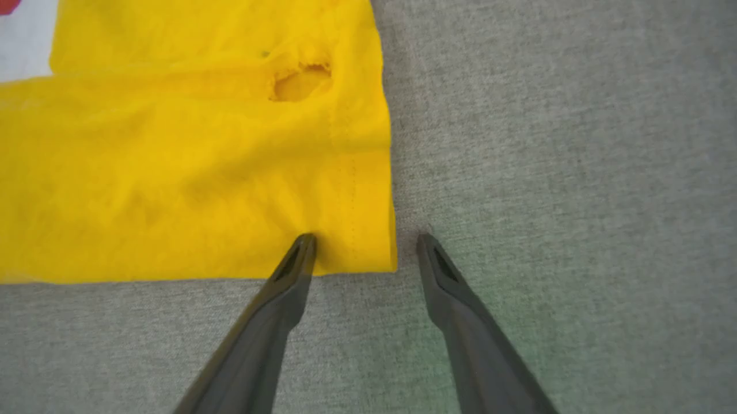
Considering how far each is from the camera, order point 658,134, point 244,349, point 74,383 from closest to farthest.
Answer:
point 244,349 → point 658,134 → point 74,383

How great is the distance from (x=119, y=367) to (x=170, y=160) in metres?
0.089

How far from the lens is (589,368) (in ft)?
0.306

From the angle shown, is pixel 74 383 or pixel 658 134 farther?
pixel 74 383

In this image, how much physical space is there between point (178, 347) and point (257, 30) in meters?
0.126

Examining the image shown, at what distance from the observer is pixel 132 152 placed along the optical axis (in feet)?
0.347

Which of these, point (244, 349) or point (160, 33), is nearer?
point (244, 349)

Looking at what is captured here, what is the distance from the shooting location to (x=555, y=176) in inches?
3.76

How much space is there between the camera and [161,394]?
0.110 m

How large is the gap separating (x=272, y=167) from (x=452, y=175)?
0.207ft

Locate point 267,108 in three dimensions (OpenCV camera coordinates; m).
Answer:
(-0.034, -0.033, 0.097)

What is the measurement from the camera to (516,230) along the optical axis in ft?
0.314

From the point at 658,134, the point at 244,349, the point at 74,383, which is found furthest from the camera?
the point at 74,383

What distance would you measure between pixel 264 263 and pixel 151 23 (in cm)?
10.9

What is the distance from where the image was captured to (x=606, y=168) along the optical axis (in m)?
0.094

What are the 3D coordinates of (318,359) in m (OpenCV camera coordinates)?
(-0.018, 0.056, 0.104)

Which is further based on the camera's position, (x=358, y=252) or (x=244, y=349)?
(x=358, y=252)

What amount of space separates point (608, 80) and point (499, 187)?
0.055 meters

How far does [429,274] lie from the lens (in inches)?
3.36

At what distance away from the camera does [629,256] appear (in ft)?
0.302

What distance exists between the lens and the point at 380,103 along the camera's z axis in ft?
0.293

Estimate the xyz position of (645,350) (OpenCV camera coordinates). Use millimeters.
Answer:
(95, 49, 91)

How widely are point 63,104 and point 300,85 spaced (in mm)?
100
